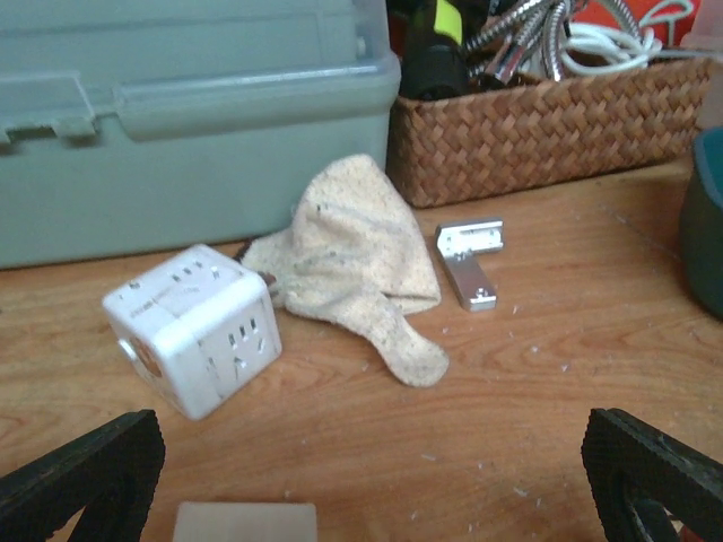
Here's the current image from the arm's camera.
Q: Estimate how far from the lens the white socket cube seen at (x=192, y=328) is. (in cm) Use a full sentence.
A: From the lens, the white socket cube seen at (x=192, y=328) is about 18.6 centimeters away.
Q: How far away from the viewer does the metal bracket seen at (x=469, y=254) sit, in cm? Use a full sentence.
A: From the lens, the metal bracket seen at (x=469, y=254) is about 29.5 centimeters away.
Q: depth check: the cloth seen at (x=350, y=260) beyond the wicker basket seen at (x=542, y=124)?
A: No
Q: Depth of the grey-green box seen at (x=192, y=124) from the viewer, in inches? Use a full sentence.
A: The z-distance from the camera to the grey-green box seen at (x=192, y=124) is 10.3 inches.
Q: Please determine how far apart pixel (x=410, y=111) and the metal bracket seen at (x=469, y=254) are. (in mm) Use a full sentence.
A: The actual distance between pixel (x=410, y=111) and the metal bracket seen at (x=469, y=254) is close to 110 millimeters.
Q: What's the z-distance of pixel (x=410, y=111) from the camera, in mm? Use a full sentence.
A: Measured from the camera, pixel (x=410, y=111) is 311 millimeters away.
